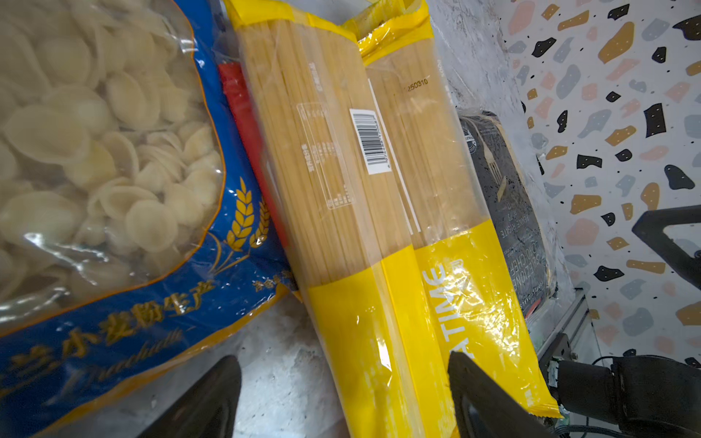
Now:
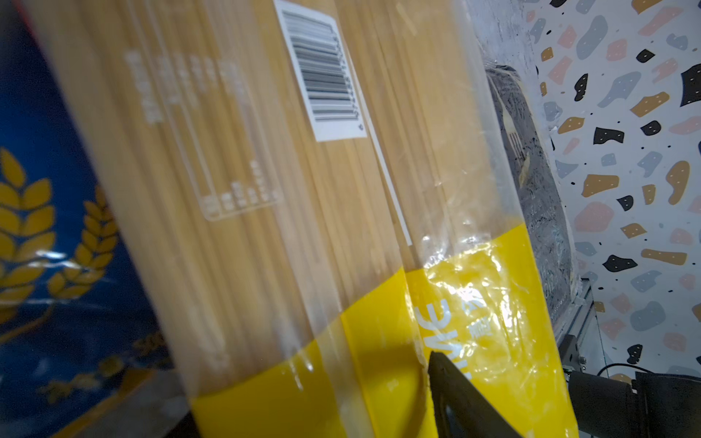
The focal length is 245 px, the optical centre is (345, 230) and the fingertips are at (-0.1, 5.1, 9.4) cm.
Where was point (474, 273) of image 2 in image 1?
[459, 249]
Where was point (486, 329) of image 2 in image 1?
[468, 284]
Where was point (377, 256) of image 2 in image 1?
[397, 235]
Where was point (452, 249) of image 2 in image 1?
[445, 234]
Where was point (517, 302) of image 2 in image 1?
[487, 267]
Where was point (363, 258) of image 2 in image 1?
[390, 235]
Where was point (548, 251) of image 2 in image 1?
[524, 248]
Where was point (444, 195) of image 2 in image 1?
[439, 201]
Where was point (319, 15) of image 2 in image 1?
[368, 111]
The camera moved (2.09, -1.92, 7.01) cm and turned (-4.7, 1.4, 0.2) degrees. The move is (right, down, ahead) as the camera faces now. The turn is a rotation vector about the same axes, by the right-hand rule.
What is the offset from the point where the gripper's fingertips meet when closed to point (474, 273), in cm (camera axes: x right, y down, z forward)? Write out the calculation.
In image 1: (459, 249)
Lens distortion: small
Without the rotation = (459, 249) rotated by (4.7, -1.4, -0.2) degrees = (452, 228)
Disparity in y = 228 - 273 = -45 px
Pixels from centre = 228 - 230 = -2 px
Depth = (focal length * move down - pixels from centre * move ahead) / disparity = (245 * (-1.92) - (-2) * 7.01) / (-45) = (-470.4 - (-14.02)) / (-45) = -456.38 / (-45) = 10.1 cm
Right of the camera = (x - centre x) * depth / focal length = (474 - 345) * 10.1 / 245 = 5.3 cm
Down from the camera = (y - centre y) * depth / focal length = (273 - 230) * 10.1 / 245 = 1.8 cm
From the fingertips = (right, down, depth) - fingertips = (5.3, 1.8, 10.1) - (-0.1, 5.1, 9.4) = (5.4, -3.3, 0.7) cm
Is that point where the fingertips would close? no
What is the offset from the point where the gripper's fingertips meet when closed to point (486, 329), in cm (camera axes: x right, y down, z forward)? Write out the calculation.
In image 1: (468, 284)
Lens distortion: small
Without the rotation = (468, 284) rotated by (4.7, -1.4, -0.2) degrees = (459, 262)
Disparity in y = 262 - 329 = -67 px
Pixels from centre = 262 - 230 = 32 px
Depth = (focal length * move down - pixels from centre * move ahead) / disparity = (245 * (-1.92) - 32 * 7.01) / (-67) = (-470.4 - 224.32) / (-67) = -694.72 / (-67) = 10.4 cm
Right of the camera ~ 6.0 cm
Down from the camera ~ 3.9 cm
From the fingertips = (right, down, depth) - fingertips = (6.0, 3.9, 10.4) - (-0.1, 5.1, 9.4) = (6.1, -1.2, 1.0) cm
Is that point where the fingertips would close? no
